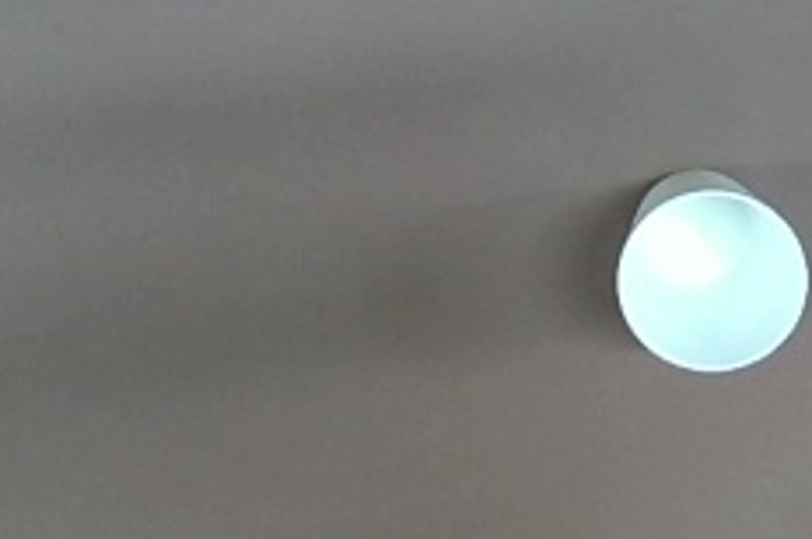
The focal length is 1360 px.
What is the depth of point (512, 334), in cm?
63.6
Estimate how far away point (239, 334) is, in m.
0.635
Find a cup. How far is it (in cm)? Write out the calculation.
Location: (712, 274)
Endpoints: (640, 208), (776, 344)
Size in the image = sqrt((776 - 640)^2 + (344 - 208)^2) = 192 px
Actual size: about 7.9 cm
Distance from the camera = focal length * actual size / size in the image = 1360 * 7.9 / 192 = 56.0 cm
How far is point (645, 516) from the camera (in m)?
0.654
